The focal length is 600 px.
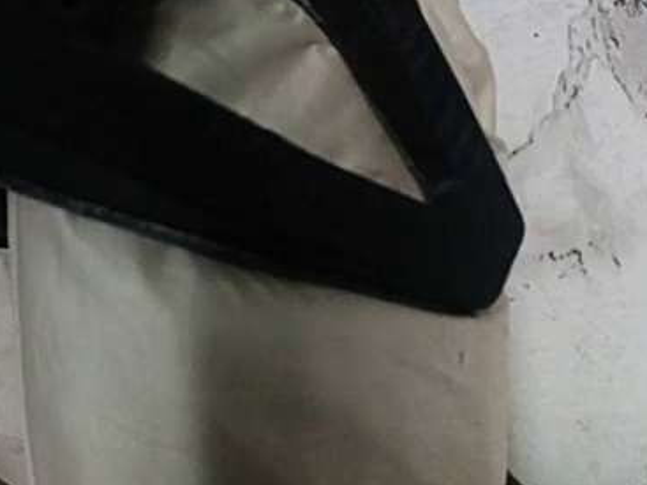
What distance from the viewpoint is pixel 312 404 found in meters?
0.067

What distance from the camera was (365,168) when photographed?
69 millimetres

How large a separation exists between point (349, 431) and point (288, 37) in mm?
46

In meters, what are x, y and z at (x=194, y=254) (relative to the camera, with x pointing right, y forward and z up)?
(-0.013, 0.060, -0.001)

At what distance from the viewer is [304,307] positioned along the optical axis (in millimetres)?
66

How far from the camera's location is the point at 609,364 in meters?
0.093

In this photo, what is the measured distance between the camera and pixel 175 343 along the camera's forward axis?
6.1cm

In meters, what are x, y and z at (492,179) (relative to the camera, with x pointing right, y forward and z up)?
(0.022, 0.075, 0.008)

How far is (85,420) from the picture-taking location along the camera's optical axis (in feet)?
0.200

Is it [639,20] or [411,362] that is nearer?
[411,362]

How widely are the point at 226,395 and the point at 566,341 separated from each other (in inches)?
2.48

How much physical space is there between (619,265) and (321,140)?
0.060 m

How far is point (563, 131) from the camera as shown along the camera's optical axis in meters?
0.101

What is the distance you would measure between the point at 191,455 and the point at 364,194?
0.034 m

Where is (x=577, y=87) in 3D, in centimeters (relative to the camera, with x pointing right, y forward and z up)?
(4.7, 10.1, 2.8)

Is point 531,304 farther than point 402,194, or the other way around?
point 531,304

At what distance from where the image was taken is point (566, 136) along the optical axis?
10.1 centimetres

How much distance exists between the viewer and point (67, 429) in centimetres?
6.2

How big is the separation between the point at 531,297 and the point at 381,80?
0.054m

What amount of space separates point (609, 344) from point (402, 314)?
0.046 m

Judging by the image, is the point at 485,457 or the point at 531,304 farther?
the point at 531,304
